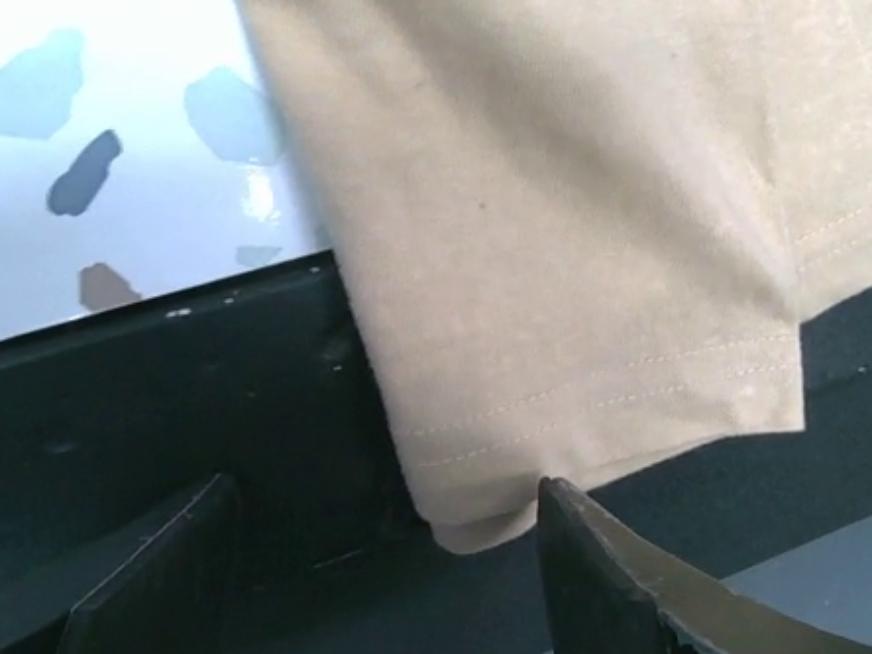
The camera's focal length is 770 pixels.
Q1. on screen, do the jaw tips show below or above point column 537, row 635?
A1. above

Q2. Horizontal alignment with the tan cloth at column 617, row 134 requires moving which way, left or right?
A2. right

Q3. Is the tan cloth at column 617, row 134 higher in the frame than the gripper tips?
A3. yes

